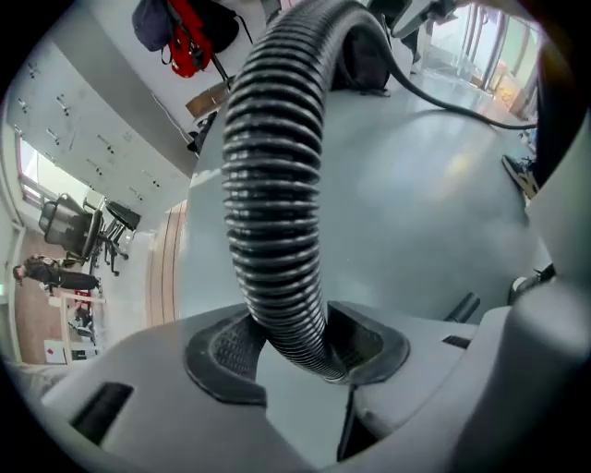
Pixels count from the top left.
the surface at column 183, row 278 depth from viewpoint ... 29 cm
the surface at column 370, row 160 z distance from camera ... 29 cm
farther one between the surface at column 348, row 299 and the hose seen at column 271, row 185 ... The surface at column 348, row 299
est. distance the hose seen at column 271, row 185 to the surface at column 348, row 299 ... 22 cm
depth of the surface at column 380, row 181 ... 27 cm
